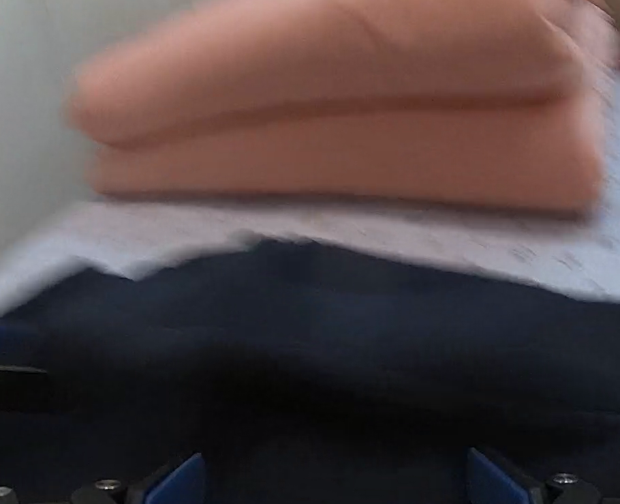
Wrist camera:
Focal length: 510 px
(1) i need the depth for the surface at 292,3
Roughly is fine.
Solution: Estimated at 16 inches.
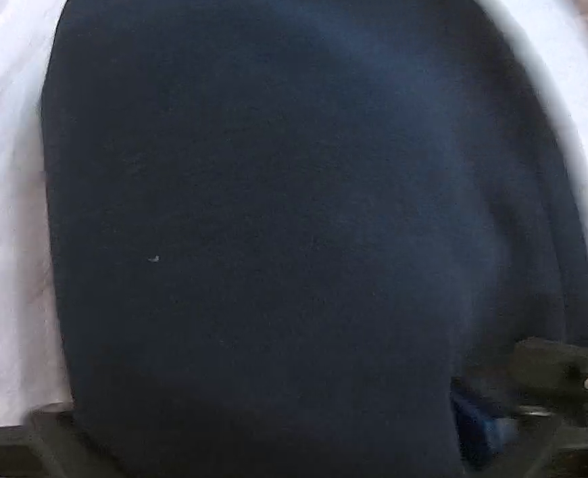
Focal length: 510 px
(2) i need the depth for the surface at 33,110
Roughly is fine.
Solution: Estimated at 6 inches.
